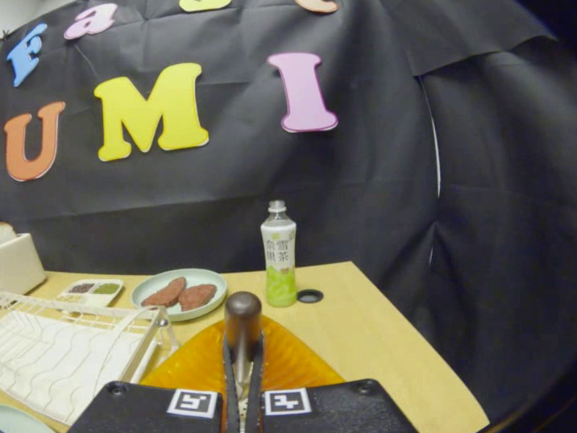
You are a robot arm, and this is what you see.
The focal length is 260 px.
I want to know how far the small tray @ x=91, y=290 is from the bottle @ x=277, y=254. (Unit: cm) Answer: 46
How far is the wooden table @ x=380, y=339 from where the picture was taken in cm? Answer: 34
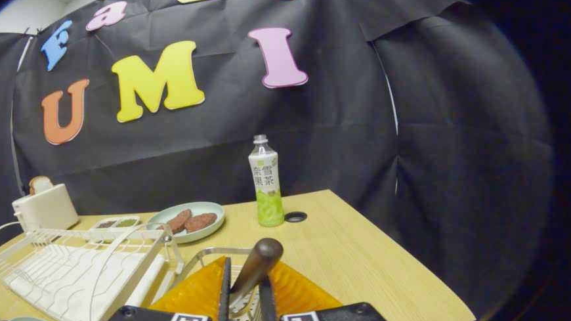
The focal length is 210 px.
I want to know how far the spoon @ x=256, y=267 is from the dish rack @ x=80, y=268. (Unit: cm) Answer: 40
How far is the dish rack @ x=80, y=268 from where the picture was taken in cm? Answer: 19
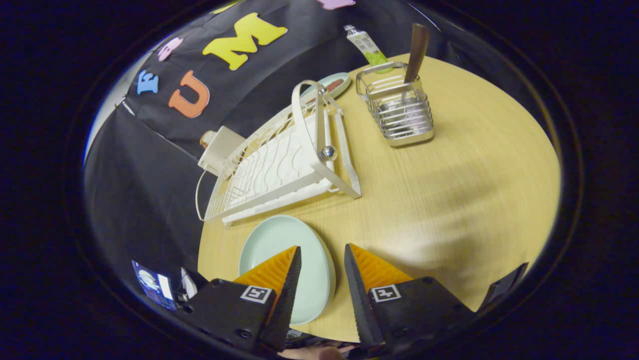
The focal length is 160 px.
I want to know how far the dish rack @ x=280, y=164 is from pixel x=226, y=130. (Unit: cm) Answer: 44
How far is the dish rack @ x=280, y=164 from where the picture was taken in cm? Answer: 36
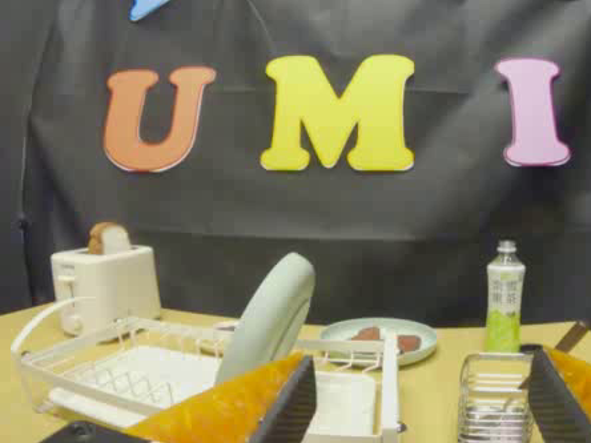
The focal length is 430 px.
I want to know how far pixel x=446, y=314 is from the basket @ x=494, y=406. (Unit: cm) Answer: 61
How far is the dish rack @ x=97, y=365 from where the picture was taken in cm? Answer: 53
